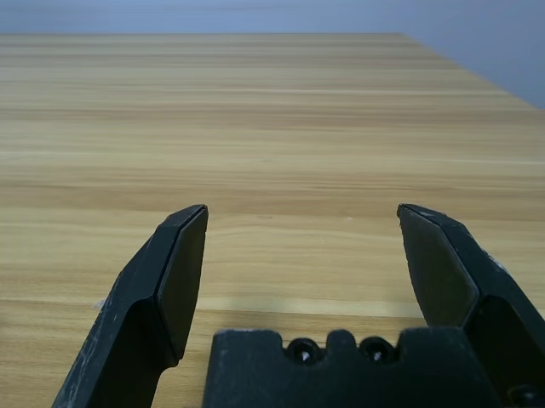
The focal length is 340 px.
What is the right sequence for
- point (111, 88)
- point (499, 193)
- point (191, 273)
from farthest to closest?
point (111, 88) > point (499, 193) > point (191, 273)

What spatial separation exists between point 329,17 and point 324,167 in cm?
58.7

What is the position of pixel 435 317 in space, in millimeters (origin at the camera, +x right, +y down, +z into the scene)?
(48, 32, 94)

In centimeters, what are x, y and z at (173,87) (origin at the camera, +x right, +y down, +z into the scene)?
(-14.1, -17.6, 50.0)

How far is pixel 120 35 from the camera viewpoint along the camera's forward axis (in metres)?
0.819

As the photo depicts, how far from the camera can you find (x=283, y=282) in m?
0.169

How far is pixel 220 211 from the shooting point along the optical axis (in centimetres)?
22.5

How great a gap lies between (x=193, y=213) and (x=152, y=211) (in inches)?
4.93

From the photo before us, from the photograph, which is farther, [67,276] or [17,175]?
[17,175]

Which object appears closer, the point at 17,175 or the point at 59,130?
the point at 17,175

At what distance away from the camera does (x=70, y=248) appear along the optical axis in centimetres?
19.4

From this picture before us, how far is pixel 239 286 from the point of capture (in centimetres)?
16.7

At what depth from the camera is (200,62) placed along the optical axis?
2.082 feet

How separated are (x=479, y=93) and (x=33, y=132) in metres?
0.558

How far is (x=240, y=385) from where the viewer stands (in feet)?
0.178

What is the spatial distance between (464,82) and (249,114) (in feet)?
1.159

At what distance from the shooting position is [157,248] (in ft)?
0.308

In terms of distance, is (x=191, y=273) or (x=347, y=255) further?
(x=347, y=255)

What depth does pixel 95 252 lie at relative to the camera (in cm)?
19.2

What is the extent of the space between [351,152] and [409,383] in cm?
26.8

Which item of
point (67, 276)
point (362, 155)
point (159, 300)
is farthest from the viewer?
point (362, 155)

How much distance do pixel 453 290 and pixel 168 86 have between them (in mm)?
510

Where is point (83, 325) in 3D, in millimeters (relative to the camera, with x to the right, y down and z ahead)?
(-83, 54, 149)
